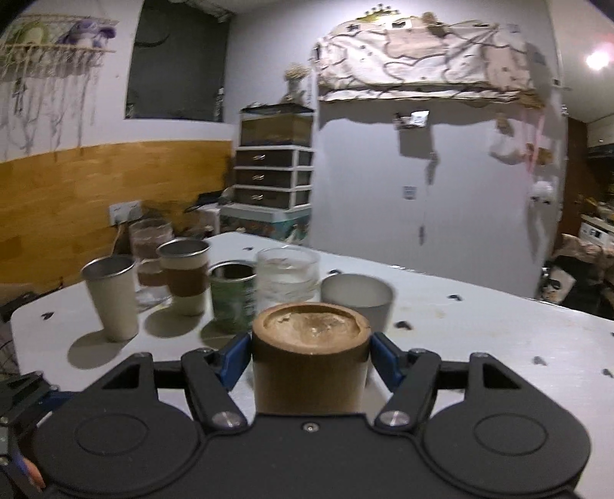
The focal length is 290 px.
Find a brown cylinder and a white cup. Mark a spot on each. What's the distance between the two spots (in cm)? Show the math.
Brown cylinder: at (306, 362), depth ~ 10.1 cm
White cup: at (109, 283), depth ~ 28.3 cm
Difference in the image plane ~ 24.6 cm
Depth difference = 28.3 - 10.1 = 18.2 cm
Distance = sqrt(difference in the image plane**2 + depth difference**2) = sqrt(24.6**2 + 18.2**2) = 30.6 cm
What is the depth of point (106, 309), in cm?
29.6
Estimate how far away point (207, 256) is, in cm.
39.2
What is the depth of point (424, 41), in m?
0.85
